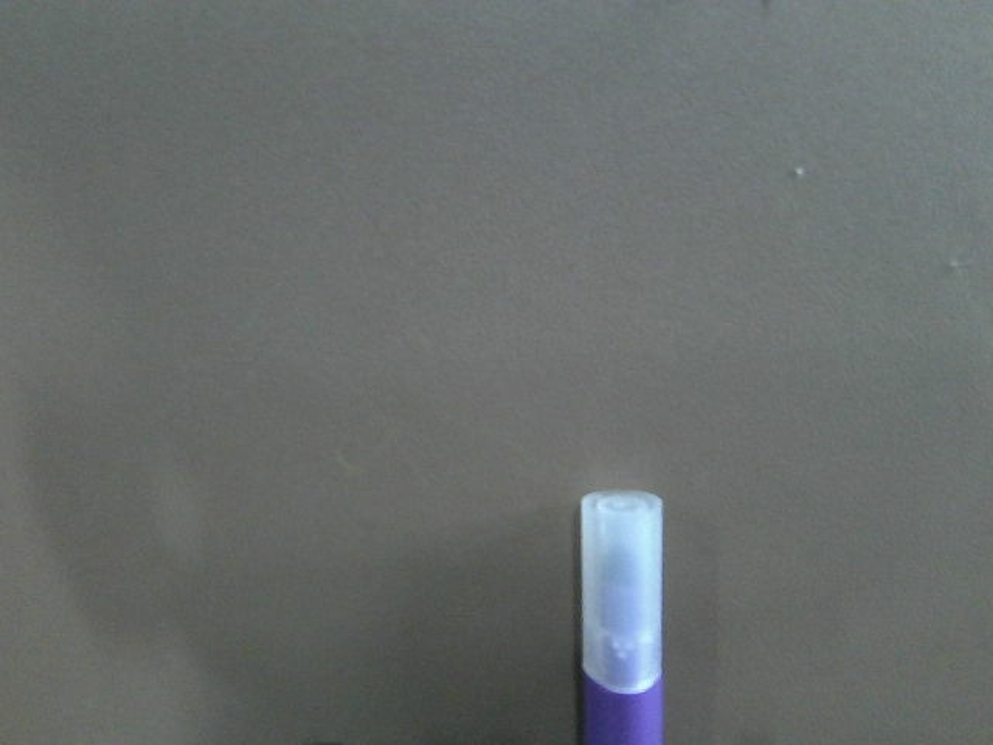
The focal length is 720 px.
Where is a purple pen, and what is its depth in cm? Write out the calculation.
Pixel: (622, 520)
Endpoints: (582, 617), (661, 617)
Span in the image = 661 - 582 = 79 px
Actual span ≈ 1.5 cm
Depth = focal length · actual span / span in the image = 720 · 1.5 / 79 = 13.7 cm
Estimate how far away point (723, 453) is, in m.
0.14
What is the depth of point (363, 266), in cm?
14.0
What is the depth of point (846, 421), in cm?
14.3
